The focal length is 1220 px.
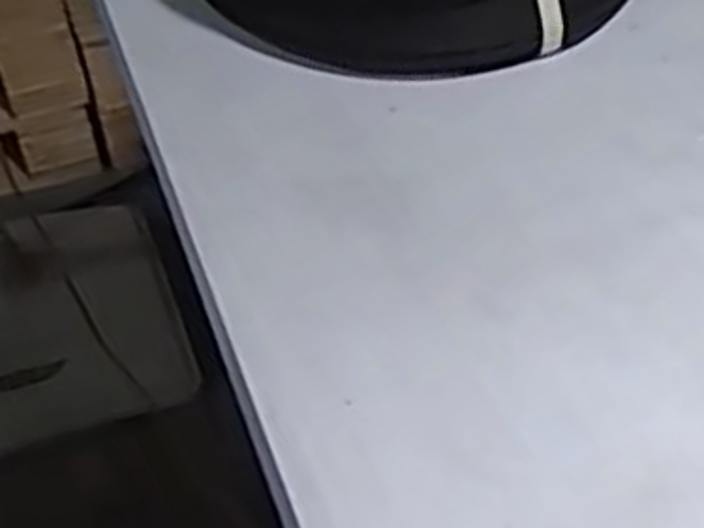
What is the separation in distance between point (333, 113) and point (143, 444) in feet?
2.968

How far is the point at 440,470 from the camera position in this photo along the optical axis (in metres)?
0.501

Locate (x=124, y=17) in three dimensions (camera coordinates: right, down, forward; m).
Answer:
(-0.124, -0.139, 0.719)

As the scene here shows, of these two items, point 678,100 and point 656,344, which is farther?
point 678,100

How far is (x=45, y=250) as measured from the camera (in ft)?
5.163

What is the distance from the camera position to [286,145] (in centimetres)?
65.5

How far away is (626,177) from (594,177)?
17 millimetres

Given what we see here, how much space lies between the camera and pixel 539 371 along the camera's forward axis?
518mm

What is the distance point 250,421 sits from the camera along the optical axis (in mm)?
518

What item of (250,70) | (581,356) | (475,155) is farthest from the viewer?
(250,70)

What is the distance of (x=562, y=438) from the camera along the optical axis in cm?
49.8

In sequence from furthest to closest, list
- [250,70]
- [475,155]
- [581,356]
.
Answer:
[250,70] > [475,155] > [581,356]

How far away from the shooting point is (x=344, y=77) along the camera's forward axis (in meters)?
0.684

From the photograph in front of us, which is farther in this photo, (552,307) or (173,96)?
(173,96)

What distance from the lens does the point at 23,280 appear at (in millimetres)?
1492

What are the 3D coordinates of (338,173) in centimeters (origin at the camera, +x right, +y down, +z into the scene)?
(-0.6, -4.6, 63.2)

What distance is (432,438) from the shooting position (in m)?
0.509

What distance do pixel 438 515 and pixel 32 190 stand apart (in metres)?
1.385

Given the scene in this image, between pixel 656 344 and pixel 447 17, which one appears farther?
pixel 447 17

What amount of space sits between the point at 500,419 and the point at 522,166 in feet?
0.502

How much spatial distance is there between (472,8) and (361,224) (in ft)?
0.469

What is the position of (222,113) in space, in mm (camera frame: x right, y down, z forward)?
(-67, -81, 674)

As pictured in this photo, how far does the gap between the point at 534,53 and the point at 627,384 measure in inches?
9.29
